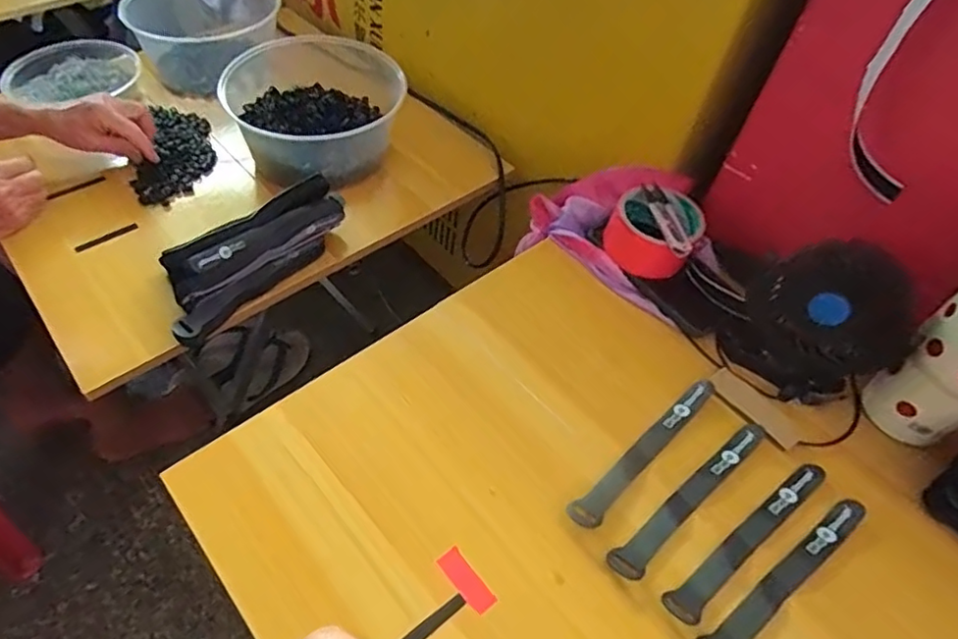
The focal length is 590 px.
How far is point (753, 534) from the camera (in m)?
0.46
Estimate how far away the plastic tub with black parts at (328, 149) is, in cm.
79.5
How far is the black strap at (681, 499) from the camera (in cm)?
47.7
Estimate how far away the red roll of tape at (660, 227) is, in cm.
60.3
